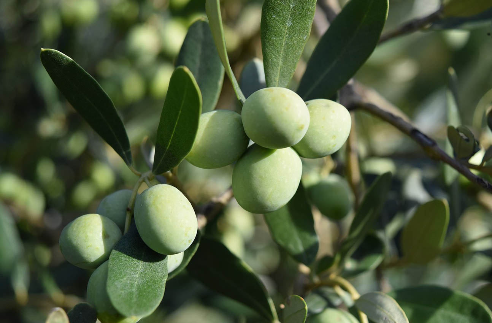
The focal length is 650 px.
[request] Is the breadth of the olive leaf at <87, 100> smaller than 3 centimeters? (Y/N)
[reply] Y
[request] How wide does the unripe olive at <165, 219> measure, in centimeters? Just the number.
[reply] 1.8
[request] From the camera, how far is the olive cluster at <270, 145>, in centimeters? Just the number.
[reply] 19.6
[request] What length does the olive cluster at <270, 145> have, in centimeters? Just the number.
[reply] 4.9
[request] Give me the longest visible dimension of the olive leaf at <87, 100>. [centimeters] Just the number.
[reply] 4.8
